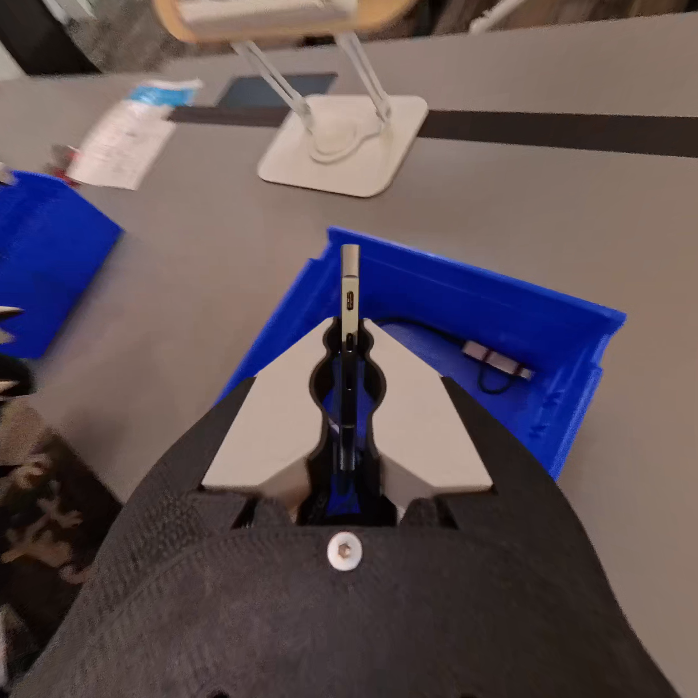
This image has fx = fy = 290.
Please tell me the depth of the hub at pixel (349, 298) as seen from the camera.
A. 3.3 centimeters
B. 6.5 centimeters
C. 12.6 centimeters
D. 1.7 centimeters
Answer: C. 12.6 centimeters
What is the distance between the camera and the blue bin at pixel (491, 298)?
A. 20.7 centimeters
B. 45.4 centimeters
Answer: A. 20.7 centimeters
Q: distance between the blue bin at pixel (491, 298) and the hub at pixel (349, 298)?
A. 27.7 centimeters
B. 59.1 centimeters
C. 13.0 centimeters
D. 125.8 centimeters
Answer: C. 13.0 centimeters
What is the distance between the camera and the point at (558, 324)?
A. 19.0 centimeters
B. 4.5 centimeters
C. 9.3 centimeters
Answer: A. 19.0 centimeters
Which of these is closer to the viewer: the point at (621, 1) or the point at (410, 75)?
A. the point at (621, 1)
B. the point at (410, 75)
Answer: B. the point at (410, 75)
